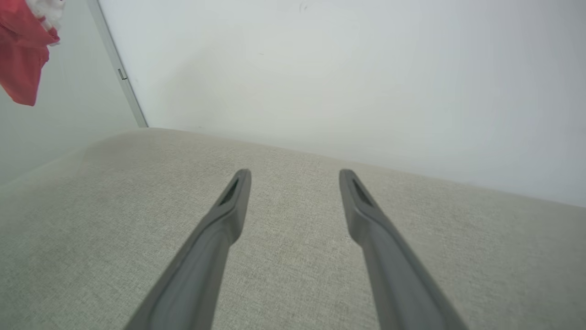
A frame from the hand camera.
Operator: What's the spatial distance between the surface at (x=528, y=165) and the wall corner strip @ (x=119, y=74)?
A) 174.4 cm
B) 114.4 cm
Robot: B
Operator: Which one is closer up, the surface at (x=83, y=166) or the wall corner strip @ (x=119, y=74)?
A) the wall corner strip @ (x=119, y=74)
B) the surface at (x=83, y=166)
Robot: B
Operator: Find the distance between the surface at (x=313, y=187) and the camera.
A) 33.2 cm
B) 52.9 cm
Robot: A
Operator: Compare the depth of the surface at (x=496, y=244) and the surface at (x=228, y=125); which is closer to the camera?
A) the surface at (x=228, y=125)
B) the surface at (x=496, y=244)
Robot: B
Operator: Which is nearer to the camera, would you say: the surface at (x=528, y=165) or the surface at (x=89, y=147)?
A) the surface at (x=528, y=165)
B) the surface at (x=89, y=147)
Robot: A
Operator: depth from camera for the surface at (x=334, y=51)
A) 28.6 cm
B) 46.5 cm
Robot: B
